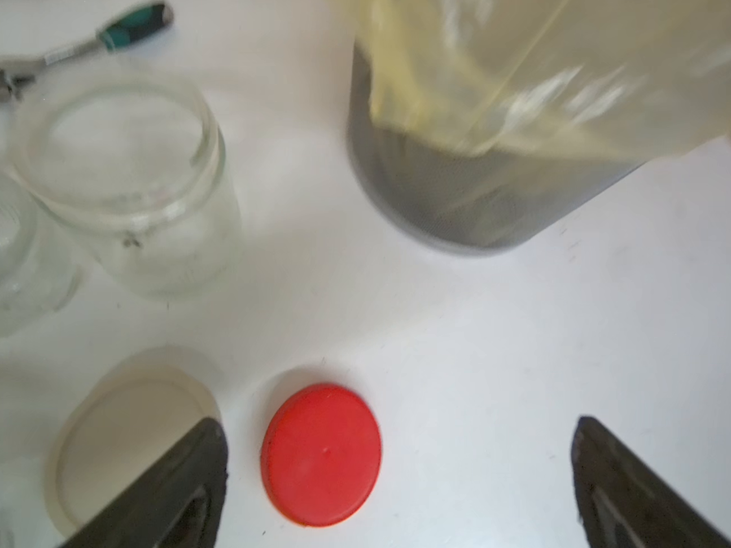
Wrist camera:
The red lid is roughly 2.7 in across.
